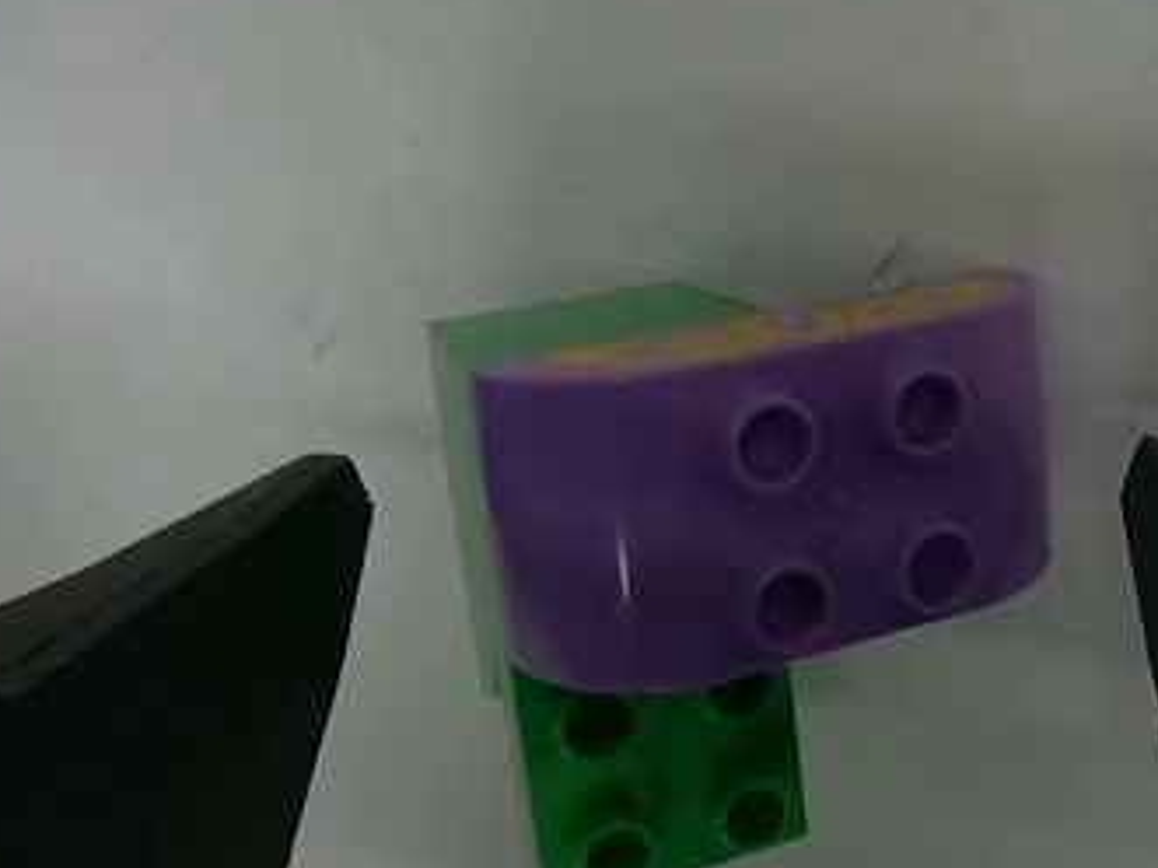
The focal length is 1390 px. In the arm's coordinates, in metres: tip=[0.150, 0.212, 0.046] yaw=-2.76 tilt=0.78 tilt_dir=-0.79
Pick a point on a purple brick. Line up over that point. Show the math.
Purple brick: pixel (771, 477)
Where the gripper would land: (742, 475)
Offset right in the picture ≈ 0.009 m
Offset up in the picture ≈ 0.005 m
Picture right, in the arm's axes = (cos(yaw), sin(yaw)) = (cos(-2.76), sin(-2.76)) = (-0.928, -0.372)
Picture up, in the arm's axes = (-sin(yaw), cos(yaw)) = (0.372, -0.928)
Move = offset right × picture right + offset up × picture up = 0.009 × (-0.928, -0.372) + 0.005 × (0.372, -0.928) = (-0.006, -0.008) m
Goal = tip + move = (0.150, 0.212) + (-0.006, -0.008) = (0.144, 0.204) m
Distance to move = √((-0.006)² + (-0.008)²) = 0.010 m
Lined up to begin with (within 0.02 m)? 0.010 < 0.02, so yes
